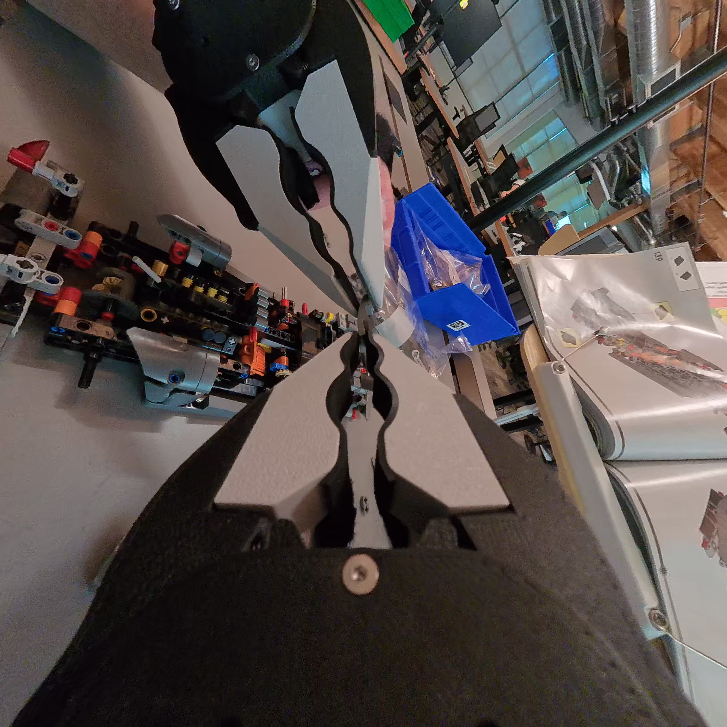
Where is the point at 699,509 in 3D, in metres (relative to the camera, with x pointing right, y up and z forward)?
(0.252, -0.109, 0.229)

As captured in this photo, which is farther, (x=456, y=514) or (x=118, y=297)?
(x=118, y=297)

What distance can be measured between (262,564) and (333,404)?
0.160 ft

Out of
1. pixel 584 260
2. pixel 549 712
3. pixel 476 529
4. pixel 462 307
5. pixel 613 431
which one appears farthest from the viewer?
pixel 462 307

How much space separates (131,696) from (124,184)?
0.967 ft

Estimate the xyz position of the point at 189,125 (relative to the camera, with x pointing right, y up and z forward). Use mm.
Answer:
(-80, 110, 141)

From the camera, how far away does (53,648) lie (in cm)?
12.9

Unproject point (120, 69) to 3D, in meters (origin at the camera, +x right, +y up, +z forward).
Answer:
(-0.206, 0.250, 0.259)

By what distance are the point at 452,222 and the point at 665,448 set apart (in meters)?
0.500

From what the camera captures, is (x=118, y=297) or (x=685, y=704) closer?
(x=685, y=704)

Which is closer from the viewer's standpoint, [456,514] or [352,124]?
[456,514]

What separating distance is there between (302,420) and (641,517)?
27.7 cm

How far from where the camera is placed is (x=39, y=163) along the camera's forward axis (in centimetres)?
14.4

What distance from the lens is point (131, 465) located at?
0.170m

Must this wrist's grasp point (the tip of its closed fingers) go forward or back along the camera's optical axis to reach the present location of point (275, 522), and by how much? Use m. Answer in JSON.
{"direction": "back", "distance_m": 0.093}

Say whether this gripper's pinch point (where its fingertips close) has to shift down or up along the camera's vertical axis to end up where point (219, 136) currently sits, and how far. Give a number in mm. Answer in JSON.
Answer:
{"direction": "up", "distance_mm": 90}

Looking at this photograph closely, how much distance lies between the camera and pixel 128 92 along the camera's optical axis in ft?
0.839

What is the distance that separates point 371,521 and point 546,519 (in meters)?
0.255

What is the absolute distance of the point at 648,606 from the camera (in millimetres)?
205

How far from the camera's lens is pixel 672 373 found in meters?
0.288

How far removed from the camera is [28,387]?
152mm

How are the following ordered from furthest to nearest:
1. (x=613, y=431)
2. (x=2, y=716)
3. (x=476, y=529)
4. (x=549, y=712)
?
(x=613, y=431)
(x=2, y=716)
(x=476, y=529)
(x=549, y=712)

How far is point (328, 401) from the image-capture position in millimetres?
91

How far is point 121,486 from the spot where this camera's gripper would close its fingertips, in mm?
154

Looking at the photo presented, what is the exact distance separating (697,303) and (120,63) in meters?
0.584

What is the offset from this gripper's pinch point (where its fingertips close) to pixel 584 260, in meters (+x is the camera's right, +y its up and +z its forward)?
(0.270, 0.111, 0.220)

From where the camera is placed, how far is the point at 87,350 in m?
0.159
